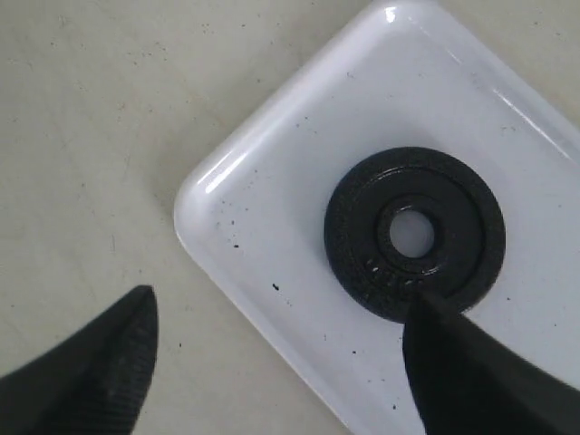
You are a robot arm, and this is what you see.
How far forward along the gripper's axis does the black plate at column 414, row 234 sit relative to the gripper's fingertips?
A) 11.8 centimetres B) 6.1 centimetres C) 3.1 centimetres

A) 11.8 centimetres

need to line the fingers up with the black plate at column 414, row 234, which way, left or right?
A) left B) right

B) right

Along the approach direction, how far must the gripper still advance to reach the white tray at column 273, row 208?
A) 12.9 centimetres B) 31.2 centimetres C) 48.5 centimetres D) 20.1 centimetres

A) 12.9 centimetres

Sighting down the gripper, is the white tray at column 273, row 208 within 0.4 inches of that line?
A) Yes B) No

B) No

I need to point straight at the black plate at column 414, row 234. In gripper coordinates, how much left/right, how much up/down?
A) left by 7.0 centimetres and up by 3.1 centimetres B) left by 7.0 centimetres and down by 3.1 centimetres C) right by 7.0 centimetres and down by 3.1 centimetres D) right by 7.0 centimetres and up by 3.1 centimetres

C) right by 7.0 centimetres and down by 3.1 centimetres

